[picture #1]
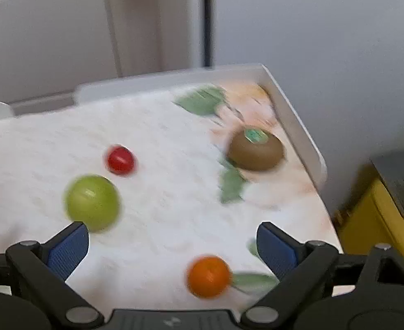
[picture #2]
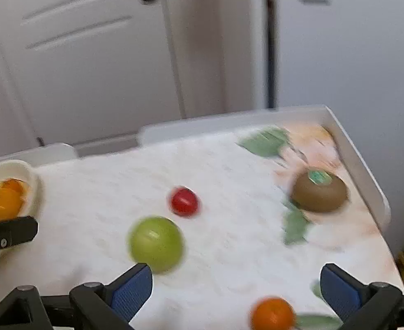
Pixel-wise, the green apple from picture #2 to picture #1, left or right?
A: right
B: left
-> B
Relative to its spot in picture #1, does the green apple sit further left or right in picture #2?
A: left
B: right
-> B
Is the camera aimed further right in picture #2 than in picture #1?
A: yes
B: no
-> B
